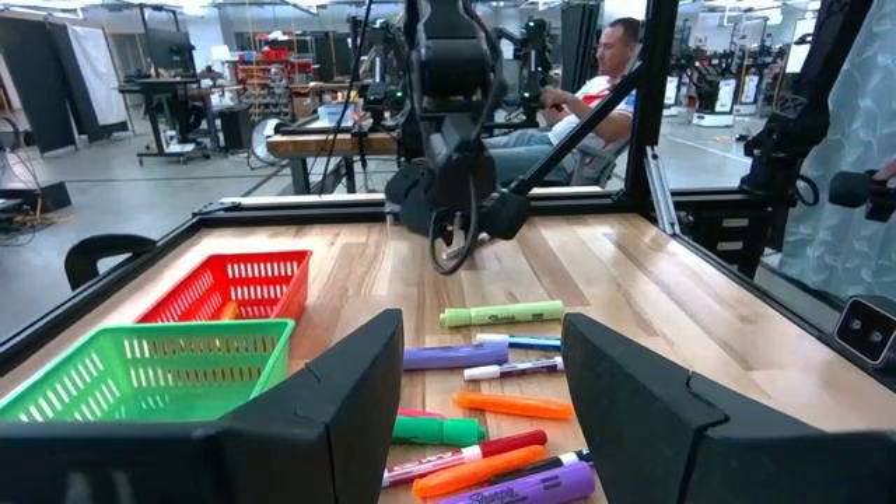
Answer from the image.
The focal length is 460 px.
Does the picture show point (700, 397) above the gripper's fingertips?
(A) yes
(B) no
B
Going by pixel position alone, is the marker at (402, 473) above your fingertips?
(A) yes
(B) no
B
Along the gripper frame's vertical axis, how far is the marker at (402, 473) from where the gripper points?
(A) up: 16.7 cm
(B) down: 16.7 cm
B
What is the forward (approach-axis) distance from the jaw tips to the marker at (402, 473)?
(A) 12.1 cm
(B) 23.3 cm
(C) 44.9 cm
A
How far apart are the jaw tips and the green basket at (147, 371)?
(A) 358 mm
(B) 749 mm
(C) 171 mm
A
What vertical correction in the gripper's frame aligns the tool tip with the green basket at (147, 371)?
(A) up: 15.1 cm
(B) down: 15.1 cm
B
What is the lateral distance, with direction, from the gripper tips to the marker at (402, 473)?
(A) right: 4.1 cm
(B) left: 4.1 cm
B
